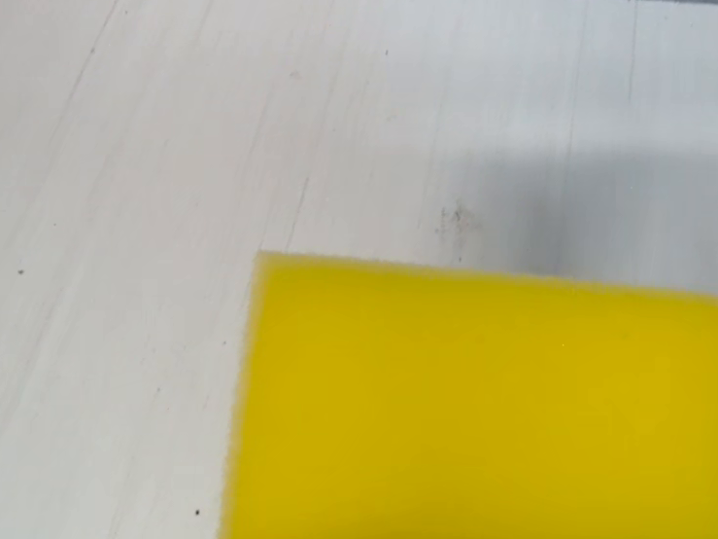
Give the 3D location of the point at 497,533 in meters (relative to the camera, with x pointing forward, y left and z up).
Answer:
(0.080, -0.018, -0.031)

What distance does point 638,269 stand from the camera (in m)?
0.17

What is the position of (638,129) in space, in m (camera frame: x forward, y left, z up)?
(0.190, -0.087, 0.041)

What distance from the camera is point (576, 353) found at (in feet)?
0.27

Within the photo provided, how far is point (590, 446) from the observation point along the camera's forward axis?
7.9 centimetres

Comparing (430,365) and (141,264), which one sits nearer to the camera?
(430,365)

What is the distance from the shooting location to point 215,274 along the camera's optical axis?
0.20m

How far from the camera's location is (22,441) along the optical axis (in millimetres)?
196

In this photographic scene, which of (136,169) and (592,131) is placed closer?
(592,131)

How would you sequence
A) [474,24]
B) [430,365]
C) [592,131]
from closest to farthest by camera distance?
[430,365] < [592,131] < [474,24]

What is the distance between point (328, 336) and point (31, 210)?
0.17 meters

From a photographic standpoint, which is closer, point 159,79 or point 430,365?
point 430,365

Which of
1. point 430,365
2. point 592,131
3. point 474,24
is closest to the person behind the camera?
point 430,365

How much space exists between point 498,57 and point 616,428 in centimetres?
16.0

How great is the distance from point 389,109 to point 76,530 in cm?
13.9

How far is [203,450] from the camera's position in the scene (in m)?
0.18

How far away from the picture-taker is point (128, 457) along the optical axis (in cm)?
18.7

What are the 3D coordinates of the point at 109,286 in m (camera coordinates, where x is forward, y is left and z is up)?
(0.210, 0.069, -0.005)

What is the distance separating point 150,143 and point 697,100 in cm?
17.5

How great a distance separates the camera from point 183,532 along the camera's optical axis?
17.5 cm

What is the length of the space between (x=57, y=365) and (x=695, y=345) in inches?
6.96

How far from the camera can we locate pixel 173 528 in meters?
0.18
